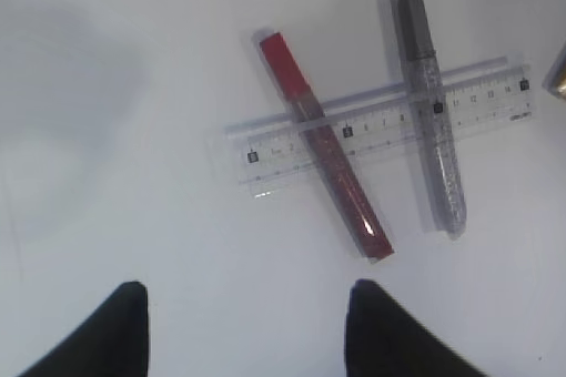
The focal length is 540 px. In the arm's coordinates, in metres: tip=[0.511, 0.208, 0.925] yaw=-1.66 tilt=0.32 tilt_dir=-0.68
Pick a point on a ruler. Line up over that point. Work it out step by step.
Ruler: pixel (488, 93)
Where the gripper would land: (187, 207)
Offset right in the image ≈ 0.158 m
Offset up in the image ≈ 0.059 m
Image right, in the arm's axes = (cos(yaw), sin(yaw)) = (cos(-1.66), sin(-1.66)) = (-0.089, -0.996)
Image up, in the arm's axes = (-sin(yaw), cos(yaw)) = (0.996, -0.089)
Move = offset right * image right + offset up * image up = 0.158 * (-0.089, -0.996) + 0.059 * (0.996, -0.089) = (0.045, -0.163) m
Goal = tip + move = (0.511, 0.208) + (0.045, -0.163) = (0.556, 0.045) m
Length of the move = sqrt(0.045^2 + (-0.163)^2) = 0.169 m
Already lined up (within 0.02 m)? 0.169 >= 0.02, so no
